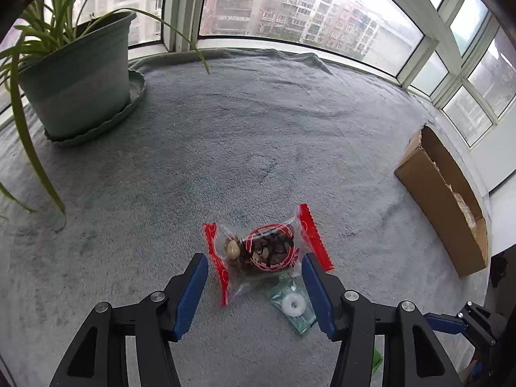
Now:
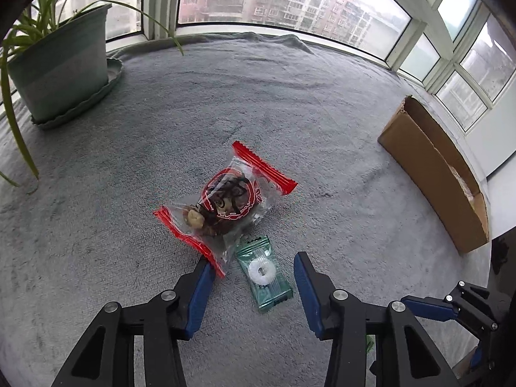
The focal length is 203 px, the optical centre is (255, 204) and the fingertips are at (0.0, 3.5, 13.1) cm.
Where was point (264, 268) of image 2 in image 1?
[295, 302]
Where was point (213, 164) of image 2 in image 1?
[253, 206]
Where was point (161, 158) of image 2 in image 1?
[200, 196]
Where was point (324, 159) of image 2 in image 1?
[350, 198]
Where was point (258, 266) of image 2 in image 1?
[290, 300]
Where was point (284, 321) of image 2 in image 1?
[315, 346]
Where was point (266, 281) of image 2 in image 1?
[298, 313]
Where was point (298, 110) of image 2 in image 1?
[325, 144]
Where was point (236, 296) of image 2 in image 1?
[278, 329]
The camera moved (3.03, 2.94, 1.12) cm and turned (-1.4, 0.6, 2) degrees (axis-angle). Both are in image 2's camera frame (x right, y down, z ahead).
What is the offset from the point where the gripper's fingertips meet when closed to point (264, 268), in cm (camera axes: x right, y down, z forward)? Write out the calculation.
In image 1: (295, 302)
Lens distortion: too large to triangulate
Depth ≈ 12.3 cm
Right of the camera = (x - centre x) * depth / focal length = (264 - 255) * 12.3 / 203 = 0.5 cm
Down from the camera = (y - centre y) * depth / focal length = (268 - 204) * 12.3 / 203 = 3.9 cm
From the fingertips = (right, down, depth) - fingertips = (0.5, 3.9, 12.3) - (0.0, 3.5, 13.1) = (0.5, 0.4, -0.8) cm
Is that point where the fingertips would close? yes
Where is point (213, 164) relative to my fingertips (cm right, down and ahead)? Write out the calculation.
In image 1: (253, 206)
Lens distortion: small
With the camera's turn undone = (253, 206) rotated by (1.4, -0.6, -2) degrees = (251, 201)
Disparity in x = 251 - 213 = 38 px
Pixels from centre = 251 - 255 = -4 px
Depth = (focal length * move right - pixels from centre * move ahead) / disparity = (203 * 3.03 - (-4) * 1.12) / 38 = (615.09 - (-4.48)) / 38 = 619.57 / 38 = 16.3 cm
Right of the camera ≈ -3.5 cm
Down from the camera ≈ -3.3 cm
From the fingertips = (right, down, depth) - fingertips = (-3.5, -3.3, 16.3) - (0.0, 3.5, 13.1) = (-3.5, -6.8, 3.2) cm
Is that point where the fingertips would close? no
